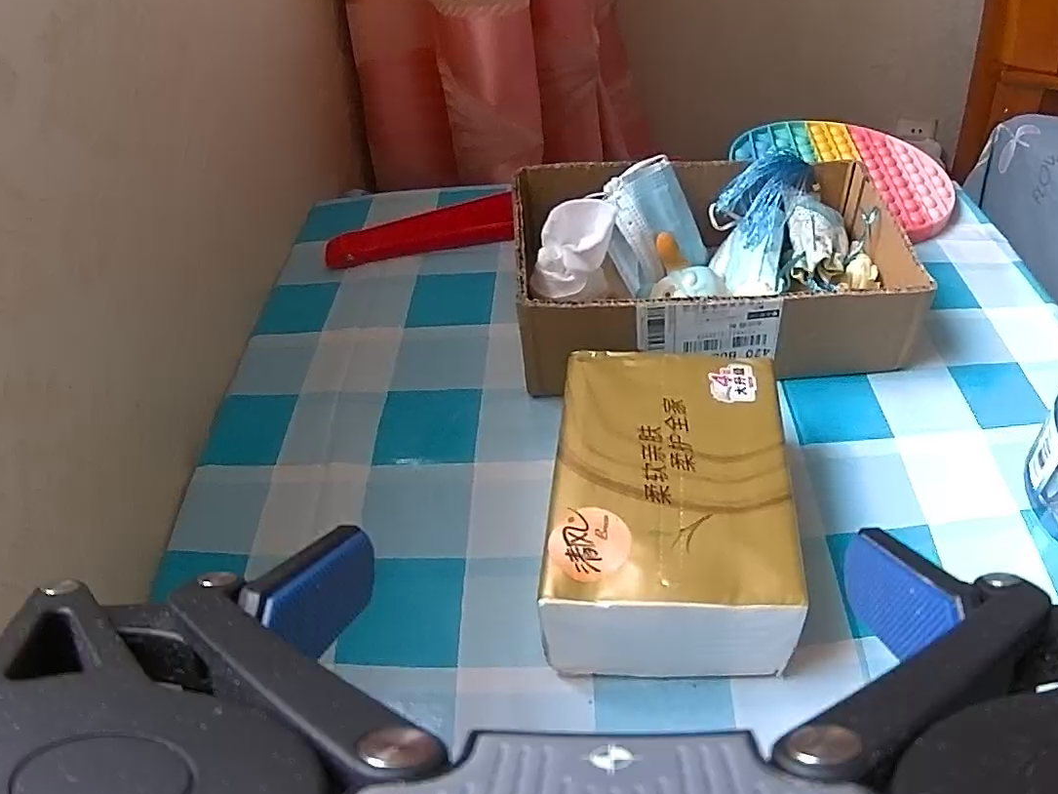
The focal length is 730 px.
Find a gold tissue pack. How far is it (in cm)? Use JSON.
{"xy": [673, 517], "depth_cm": 26.5}
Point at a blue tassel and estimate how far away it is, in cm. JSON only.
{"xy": [761, 195], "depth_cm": 44.1}
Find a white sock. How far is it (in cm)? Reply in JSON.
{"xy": [570, 249], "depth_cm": 37.7}
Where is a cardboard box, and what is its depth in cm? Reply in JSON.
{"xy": [722, 332], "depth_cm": 37.4}
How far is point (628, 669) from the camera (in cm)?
26.8
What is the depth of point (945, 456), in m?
0.362
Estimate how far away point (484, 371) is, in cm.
41.9
